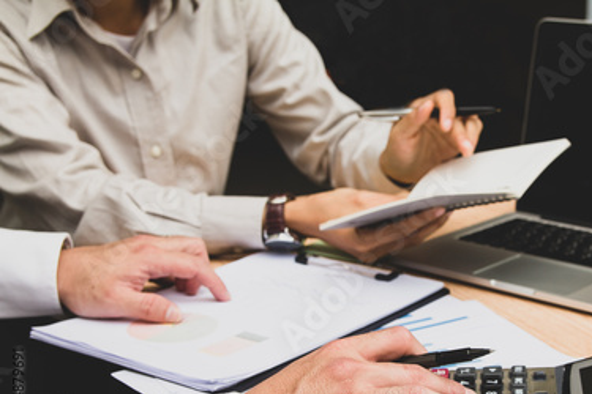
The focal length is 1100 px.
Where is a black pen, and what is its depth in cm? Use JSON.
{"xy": [433, 114], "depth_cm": 101.9}
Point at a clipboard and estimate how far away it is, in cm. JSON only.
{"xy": [250, 319], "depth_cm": 83.2}
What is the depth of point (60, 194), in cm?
101.0
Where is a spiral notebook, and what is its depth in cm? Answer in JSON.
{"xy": [466, 183], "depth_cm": 89.9}
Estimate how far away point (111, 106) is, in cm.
113.1
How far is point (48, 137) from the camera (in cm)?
101.1
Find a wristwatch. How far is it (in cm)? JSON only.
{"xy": [278, 226], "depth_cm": 99.8}
